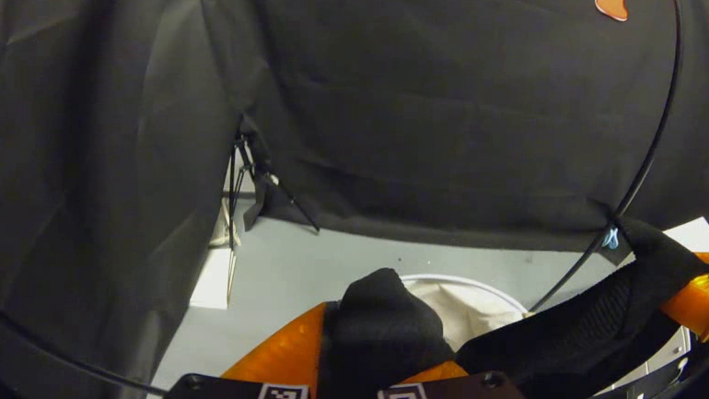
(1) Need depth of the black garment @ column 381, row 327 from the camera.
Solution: ~4.8 inches
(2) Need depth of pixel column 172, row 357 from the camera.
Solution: ~26.9 inches
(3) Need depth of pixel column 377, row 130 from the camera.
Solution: ~31.0 inches
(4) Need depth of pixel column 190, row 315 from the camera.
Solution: ~30.1 inches
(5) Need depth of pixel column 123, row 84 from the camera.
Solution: ~19.5 inches
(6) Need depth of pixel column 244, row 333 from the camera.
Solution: ~28.8 inches
